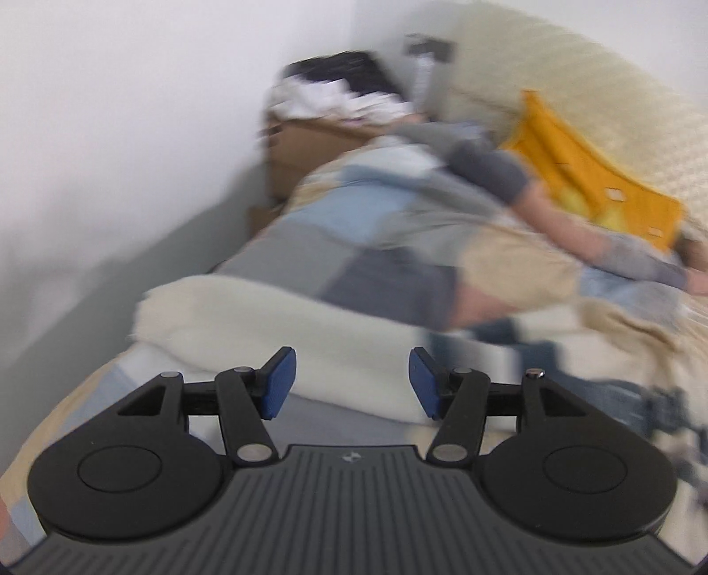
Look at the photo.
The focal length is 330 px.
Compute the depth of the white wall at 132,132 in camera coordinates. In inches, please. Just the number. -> 21.9
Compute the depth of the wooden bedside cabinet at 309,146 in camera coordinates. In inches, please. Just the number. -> 35.6
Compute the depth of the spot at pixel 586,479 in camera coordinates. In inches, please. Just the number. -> 1.7
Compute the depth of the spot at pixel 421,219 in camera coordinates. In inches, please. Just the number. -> 21.8
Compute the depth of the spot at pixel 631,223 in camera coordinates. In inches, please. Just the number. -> 25.3
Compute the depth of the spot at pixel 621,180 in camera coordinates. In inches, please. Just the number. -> 27.0
